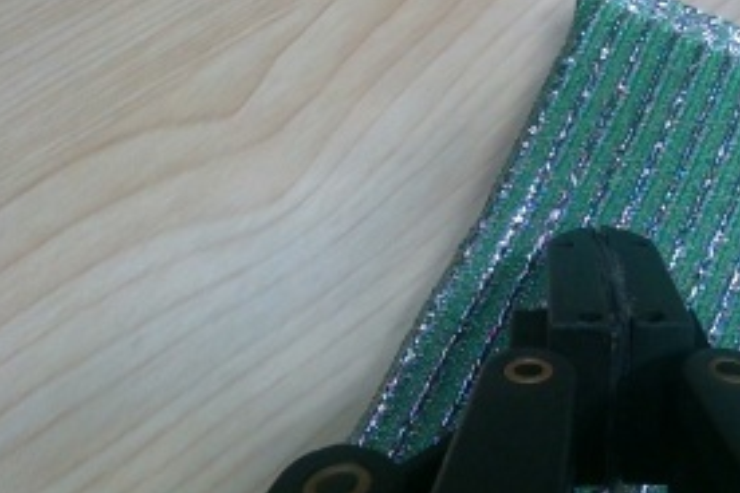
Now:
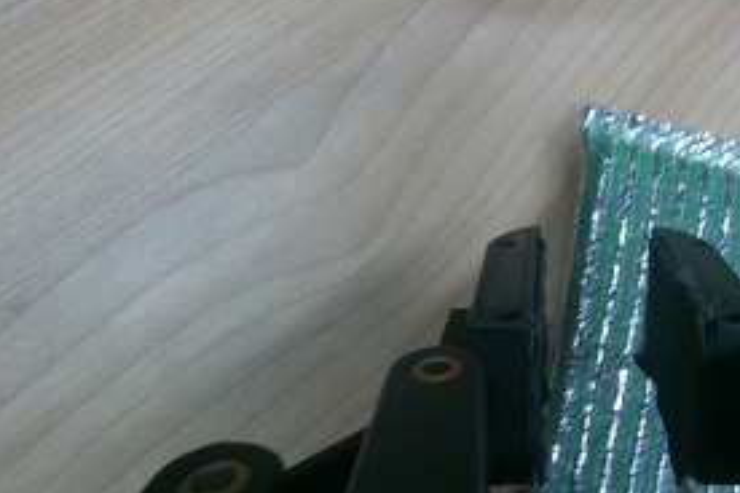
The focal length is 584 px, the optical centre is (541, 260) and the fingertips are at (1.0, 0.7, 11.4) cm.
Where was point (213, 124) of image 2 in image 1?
[153, 77]
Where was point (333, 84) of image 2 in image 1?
[272, 42]
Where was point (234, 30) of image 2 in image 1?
out of view
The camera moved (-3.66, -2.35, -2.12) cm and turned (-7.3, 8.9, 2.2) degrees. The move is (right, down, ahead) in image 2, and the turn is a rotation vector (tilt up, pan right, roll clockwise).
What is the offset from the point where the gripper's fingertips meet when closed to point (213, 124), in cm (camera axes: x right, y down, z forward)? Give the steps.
In image 1: (153, 77)
Lens distortion: small
With the camera's turn undone = (153, 77) rotated by (7.3, -8.9, -2.2) degrees = (-31, -20)
Parallax in x = -31 − 213 = -244 px
Pixels from centre = -31 − 541 = -572 px
Depth = (focal length × move right − pixels from centre × move ahead) ÷ parallax = (584 × (-3.66) − (-572) × (-2.12)) ÷ (-244) = (-2137.44 − 1212.64) ÷ (-244) = -3350.08 ÷ (-244) = 13.7 cm
Right of the camera = (x − centre x) × depth ÷ focal length = (213 − 541) × 13.7 ÷ 584 = -7.7 cm
Down from the camera = (y − centre y) × depth ÷ focal length = (124 − 260) × 13.7 ÷ 584 = -3.2 cm
Offset = (right, down, depth) − fingertips = (-7.7, -3.2, 13.7) − (1.0, 0.7, 11.4) = (-8.7, -3.9, 2.3) cm
Between the fingers? no
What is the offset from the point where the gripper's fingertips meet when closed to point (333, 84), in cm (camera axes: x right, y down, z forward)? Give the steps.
In image 1: (272, 42)
Lens distortion: small
With the camera's turn undone = (272, 42) rotated by (7.3, -8.9, -2.2) degrees = (119, -60)
Parallax in x = 119 − 333 = -214 px
Pixels from centre = 119 − 541 = -422 px
Depth = (focal length × move right − pixels from centre × move ahead) ÷ parallax = (584 × (-3.66) − (-422) × (-2.12)) ÷ (-214) = (-2137.44 − 894.64) ÷ (-214) = -3032.08 ÷ (-214) = 14.2 cm
Right of the camera = (x − centre x) × depth ÷ focal length = (333 − 541) × 14.2 ÷ 584 = -5.1 cm
Down from the camera = (y − centre y) × depth ÷ focal length = (84 − 260) × 14.2 ÷ 584 = -4.3 cm
Offset = (right, down, depth) − fingertips = (-5.1, -4.3, 14.2) − (1.0, 0.7, 11.4) = (-6.1, -5.0, 2.8) cm
Between the fingers? no
